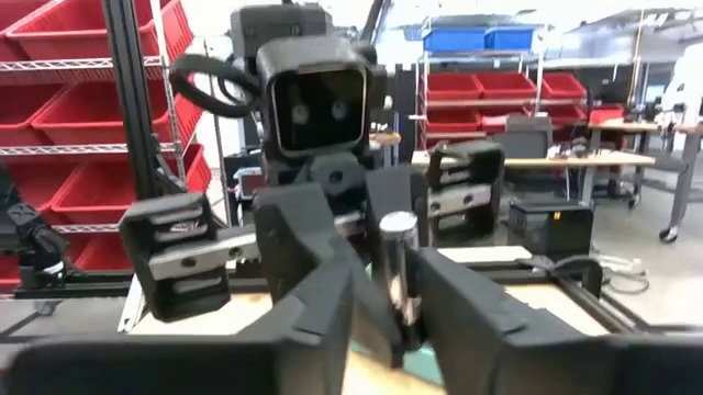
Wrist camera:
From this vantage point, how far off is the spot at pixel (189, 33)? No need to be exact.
about 1.8 m
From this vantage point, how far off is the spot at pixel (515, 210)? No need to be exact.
about 2.4 m
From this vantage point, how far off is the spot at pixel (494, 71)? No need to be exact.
about 3.5 m
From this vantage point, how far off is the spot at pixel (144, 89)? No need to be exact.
about 0.6 m
